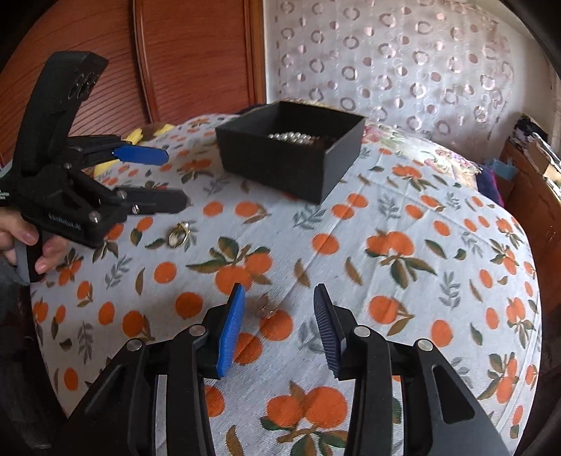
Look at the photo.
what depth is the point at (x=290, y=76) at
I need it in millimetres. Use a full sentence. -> In camera coordinates, the point at (x=290, y=76) has a depth of 1761 millimeters.
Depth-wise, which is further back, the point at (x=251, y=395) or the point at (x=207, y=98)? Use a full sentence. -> Comparing how far the point at (x=251, y=395) and the point at (x=207, y=98) are from the camera, the farther is the point at (x=207, y=98).
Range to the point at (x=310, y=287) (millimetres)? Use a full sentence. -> The camera's distance to the point at (x=310, y=287) comes out to 143 millimeters.
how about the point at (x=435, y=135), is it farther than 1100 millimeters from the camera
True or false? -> True
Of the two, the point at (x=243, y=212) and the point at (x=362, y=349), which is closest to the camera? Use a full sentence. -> Of the point at (x=362, y=349) and the point at (x=243, y=212), the one nearer the lens is the point at (x=362, y=349).
